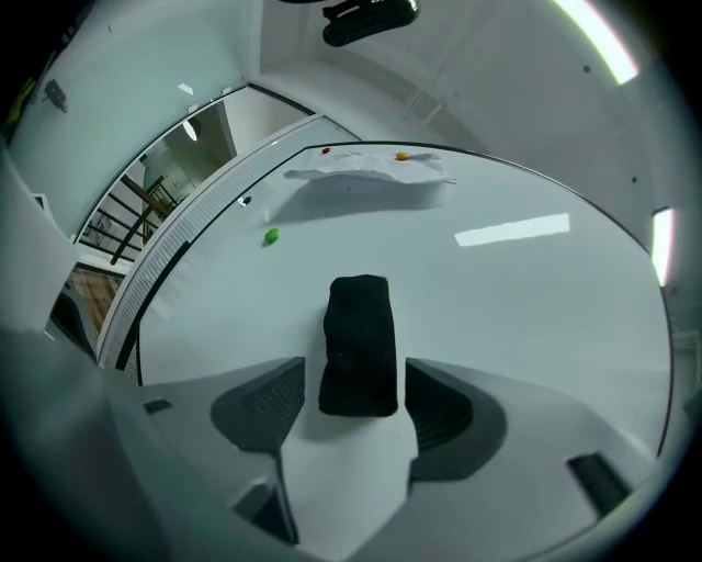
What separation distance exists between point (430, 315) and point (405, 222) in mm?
119

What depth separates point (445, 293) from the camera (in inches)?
5.28

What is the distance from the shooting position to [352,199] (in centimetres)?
24.6

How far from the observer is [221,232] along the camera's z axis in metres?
0.33

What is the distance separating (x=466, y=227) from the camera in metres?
0.17

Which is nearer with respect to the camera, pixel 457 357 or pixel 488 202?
pixel 457 357

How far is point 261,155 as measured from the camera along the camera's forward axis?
69.6cm

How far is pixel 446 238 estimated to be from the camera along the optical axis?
6.44 inches

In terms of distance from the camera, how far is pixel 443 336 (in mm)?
116

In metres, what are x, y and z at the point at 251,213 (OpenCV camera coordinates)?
(-0.226, -0.151, 0.329)

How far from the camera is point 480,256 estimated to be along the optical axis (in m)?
0.14

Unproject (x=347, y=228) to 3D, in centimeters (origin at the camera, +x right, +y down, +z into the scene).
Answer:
(-0.5, -6.7, 21.1)

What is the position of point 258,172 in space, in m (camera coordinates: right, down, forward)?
(-0.470, -0.543, 0.688)

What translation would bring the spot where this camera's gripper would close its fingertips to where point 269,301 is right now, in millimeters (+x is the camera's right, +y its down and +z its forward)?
(-88, -28, 73)

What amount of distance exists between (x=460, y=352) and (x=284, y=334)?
0.16 m

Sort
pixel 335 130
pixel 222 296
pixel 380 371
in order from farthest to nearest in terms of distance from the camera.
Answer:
1. pixel 335 130
2. pixel 222 296
3. pixel 380 371

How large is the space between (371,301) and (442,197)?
0.20 metres

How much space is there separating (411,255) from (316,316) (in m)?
0.12

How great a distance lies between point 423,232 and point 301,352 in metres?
0.18

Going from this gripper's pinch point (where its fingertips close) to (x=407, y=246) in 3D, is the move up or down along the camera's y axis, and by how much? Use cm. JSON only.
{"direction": "up", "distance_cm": 8.9}

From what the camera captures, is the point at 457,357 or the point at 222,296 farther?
the point at 222,296

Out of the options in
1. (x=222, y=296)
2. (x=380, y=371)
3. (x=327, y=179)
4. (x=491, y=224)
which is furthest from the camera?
(x=327, y=179)

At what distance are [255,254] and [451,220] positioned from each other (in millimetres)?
283

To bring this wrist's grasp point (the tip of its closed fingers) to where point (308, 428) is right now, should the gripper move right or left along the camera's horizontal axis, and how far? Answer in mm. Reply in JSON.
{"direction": "left", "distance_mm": 26}

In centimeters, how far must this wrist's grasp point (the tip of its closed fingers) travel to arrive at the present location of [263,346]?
9.4

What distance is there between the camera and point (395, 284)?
0.496 ft

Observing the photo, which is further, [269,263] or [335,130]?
[335,130]
